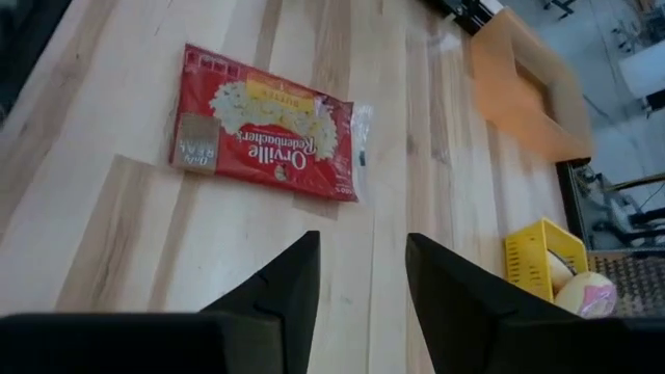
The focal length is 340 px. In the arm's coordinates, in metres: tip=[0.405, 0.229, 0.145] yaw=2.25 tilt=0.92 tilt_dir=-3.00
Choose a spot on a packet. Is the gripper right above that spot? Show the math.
Packet: pixel (268, 133)
Where the gripper would land: (219, 289)
Offset right in the image ≈ 0.019 m
Offset up in the image ≈ 0.122 m
Image right, in the arm's axes = (cos(yaw), sin(yaw)) = (cos(2.25), sin(2.25)) = (-0.628, 0.778)
Image up, in the arm's axes = (-sin(yaw), cos(yaw)) = (-0.778, -0.628)
Move = offset right · image right + offset up · image up = 0.019 · (-0.628, 0.778) + 0.122 · (-0.778, -0.628) = (-0.107, -0.062) m
New position = tip + move = (0.405, 0.229) + (-0.107, -0.062) = (0.298, 0.167) m
Distance to move = √((-0.107)² + (-0.062)²) = 0.124 m
Lined up (within 0.02 m)? 0.124 ≥ 0.02, so no
